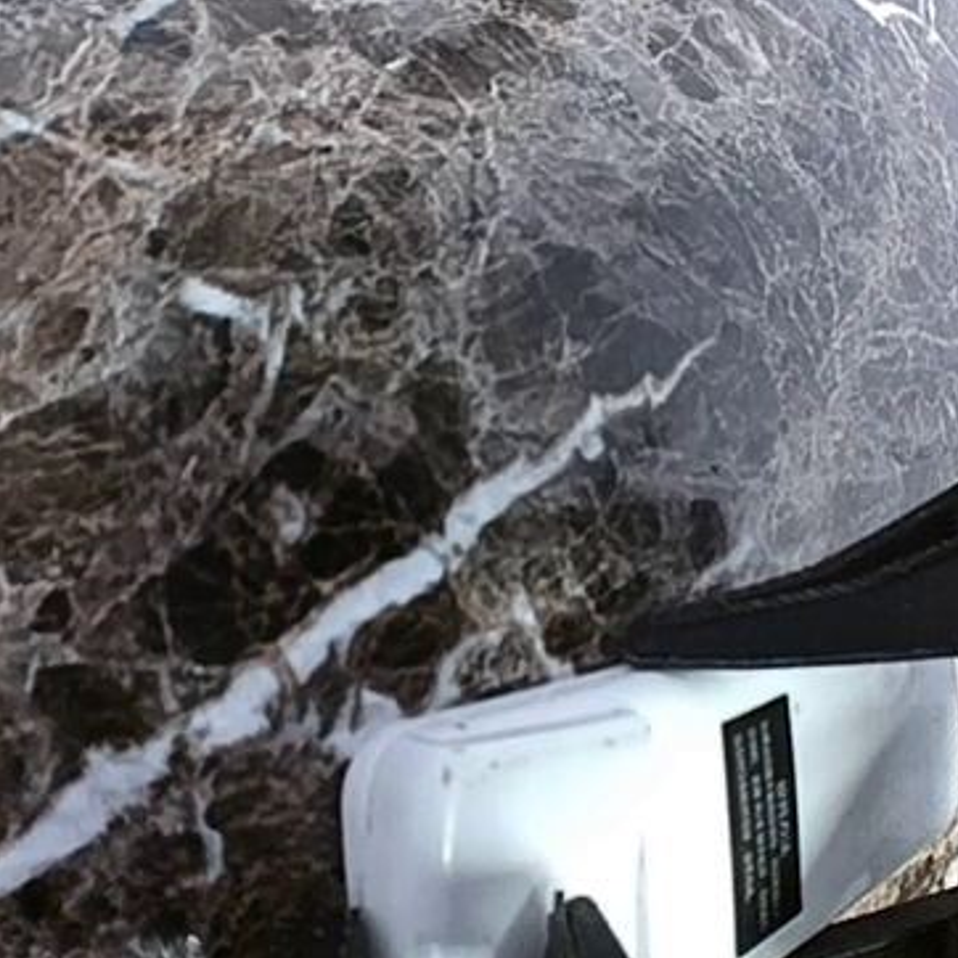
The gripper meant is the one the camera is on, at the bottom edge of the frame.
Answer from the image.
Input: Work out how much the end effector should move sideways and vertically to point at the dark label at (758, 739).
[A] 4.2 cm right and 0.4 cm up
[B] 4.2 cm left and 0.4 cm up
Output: [A] 4.2 cm right and 0.4 cm up
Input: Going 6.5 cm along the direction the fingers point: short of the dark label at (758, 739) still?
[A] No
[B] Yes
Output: [A] No
